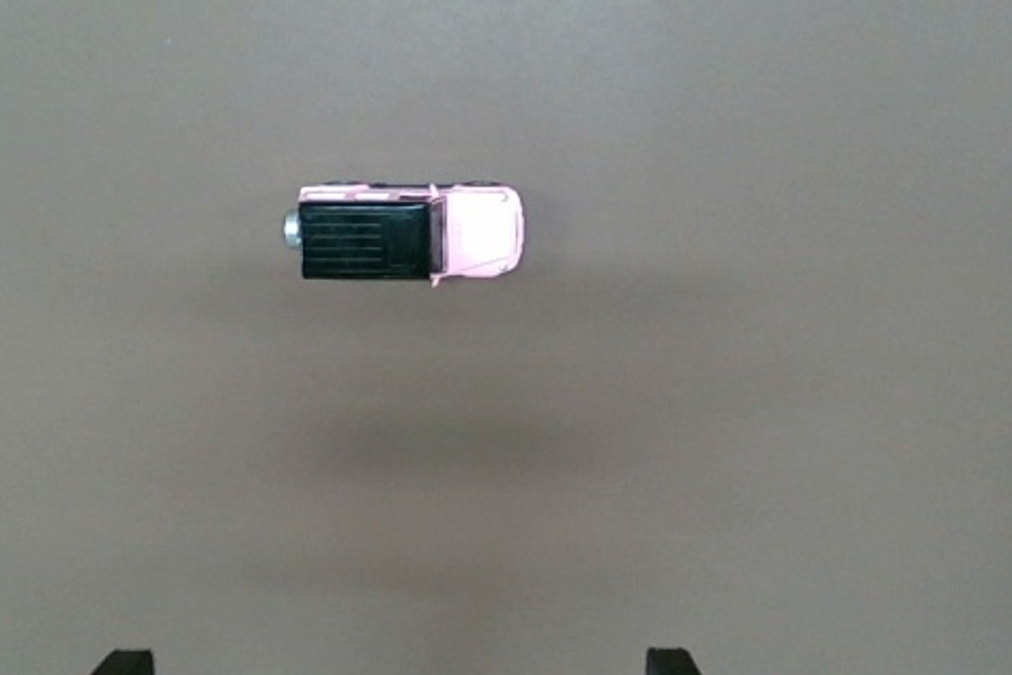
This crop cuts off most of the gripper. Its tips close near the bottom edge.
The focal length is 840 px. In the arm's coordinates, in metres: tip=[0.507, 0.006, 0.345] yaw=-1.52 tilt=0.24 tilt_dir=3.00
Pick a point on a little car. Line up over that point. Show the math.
Little car: pixel (355, 233)
Spot straight below the gripper: (461, 278)
Gap right in the image: about -0.055 m
Gap up in the image: about 0.031 m
Image right, in the arm's axes = (cos(yaw), sin(yaw)) = (cos(-1.52), sin(-1.52)) = (0.051, -0.999)
Image up, in the arm's axes = (-sin(yaw), cos(yaw)) = (0.999, 0.051)
Move = gap right * image right + gap up * image up = -0.055 * (0.051, -0.999) + 0.031 * (0.999, 0.051) = (0.028, 0.057) m
Target = tip + move = (0.507, 0.006) + (0.028, 0.057) = (0.535, 0.063) m
Length of the move = sqrt(0.028^2 + 0.057^2) = 0.064 m
Lined up before moving (within 0.02 m)? 0.064 >= 0.02, so no
